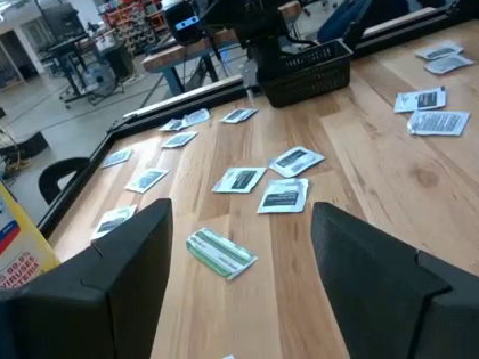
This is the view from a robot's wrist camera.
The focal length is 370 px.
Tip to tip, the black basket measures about 154mm.
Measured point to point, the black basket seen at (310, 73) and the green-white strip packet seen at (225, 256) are 394mm apart.
